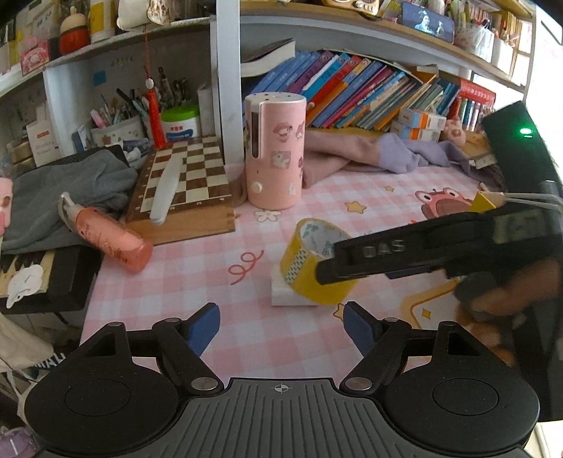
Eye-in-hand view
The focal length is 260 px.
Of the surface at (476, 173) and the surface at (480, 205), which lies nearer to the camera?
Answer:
surface at (480, 205)
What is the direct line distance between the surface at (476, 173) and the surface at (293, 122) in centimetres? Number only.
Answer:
56.8
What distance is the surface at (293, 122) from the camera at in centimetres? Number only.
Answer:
31.2
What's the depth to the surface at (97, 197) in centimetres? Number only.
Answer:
31.3
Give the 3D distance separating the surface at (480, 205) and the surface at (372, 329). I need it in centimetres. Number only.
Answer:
25.1
